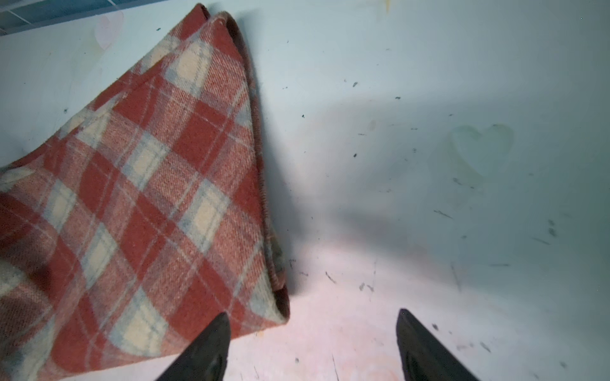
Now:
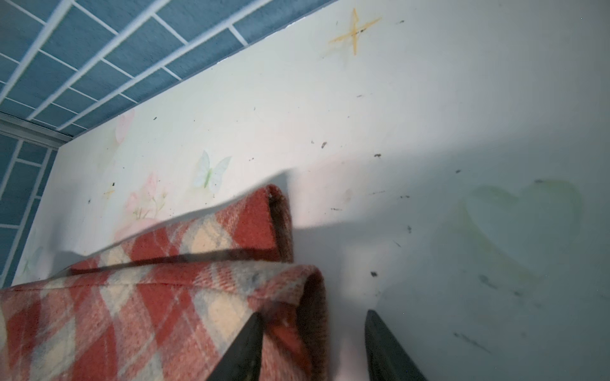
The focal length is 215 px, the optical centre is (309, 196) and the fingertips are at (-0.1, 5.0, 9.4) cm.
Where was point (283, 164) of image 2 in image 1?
[318, 96]
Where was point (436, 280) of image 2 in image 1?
[428, 180]
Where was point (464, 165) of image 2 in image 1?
[455, 111]
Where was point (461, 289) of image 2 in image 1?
[442, 185]
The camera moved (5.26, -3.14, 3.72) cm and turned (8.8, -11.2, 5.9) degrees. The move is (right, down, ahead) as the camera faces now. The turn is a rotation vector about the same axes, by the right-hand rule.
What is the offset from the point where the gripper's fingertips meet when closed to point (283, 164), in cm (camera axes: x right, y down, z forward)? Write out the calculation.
Match in image 1: (318, 96)
Lens distortion: small
With the camera's turn undone = (318, 96) rotated by (-8.8, 11.2, -5.9) degrees = (351, 130)
Parallax in x = 351 - 283 = 68 px
Pixels from centre = 351 - 309 = 42 px
Depth = (focal length * move right - pixels from centre * move ahead) / parallax = (215 * 5.26 - 42 * 3.72) / 68 = (1130.9 - 156.24) / 68 = 974.66 / 68 = 14.3 cm
Right of the camera = (x - centre x) * depth / focal length = (283 - 309) * 14.3 / 215 = -1.7 cm
Down from the camera = (y - centre y) * depth / focal length = (164 - 196) * 14.3 / 215 = -2.1 cm
Offset = (right, down, depth) - fingertips = (-1.7, -2.1, 14.3) - (-0.1, 5.0, 9.4) = (-1.6, -7.1, 4.9) cm
Would closing now pinch that exact spot? no
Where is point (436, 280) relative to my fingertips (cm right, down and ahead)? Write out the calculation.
Match in image 1: (428, 180)
Lens distortion: small
With the camera's turn undone = (428, 180) rotated by (-8.8, 11.2, -5.9) degrees = (489, 197)
Parallax in y = 197 - 280 = -83 px
Pixels from centre = 197 - 196 = 1 px
Depth = (focal length * move down - pixels from centre * move ahead) / parallax = (215 * (-3.14) - 1 * 3.72) / (-83) = (-675.1 - 3.72) / (-83) = -678.82 / (-83) = 8.2 cm
Right of the camera ~ 4.8 cm
Down from the camera ~ 3.0 cm
Offset = (right, down, depth) - fingertips = (4.8, 3.0, 8.2) - (-0.1, 5.0, 9.4) = (4.9, -2.0, -1.2) cm
Would closing now pinch that exact spot? no
